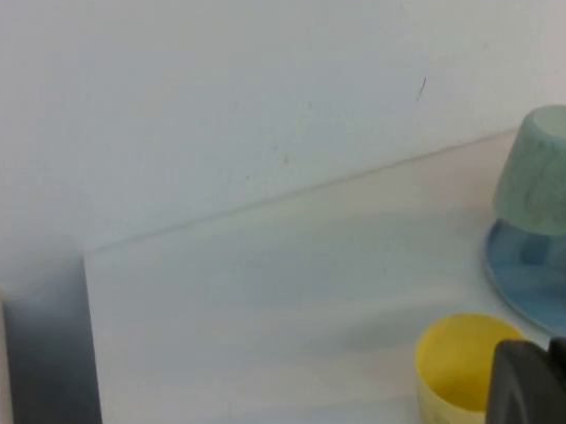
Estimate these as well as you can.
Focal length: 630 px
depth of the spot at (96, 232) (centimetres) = 64.4
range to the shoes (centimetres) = not in view
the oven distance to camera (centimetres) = not in the image
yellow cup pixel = (463, 384)
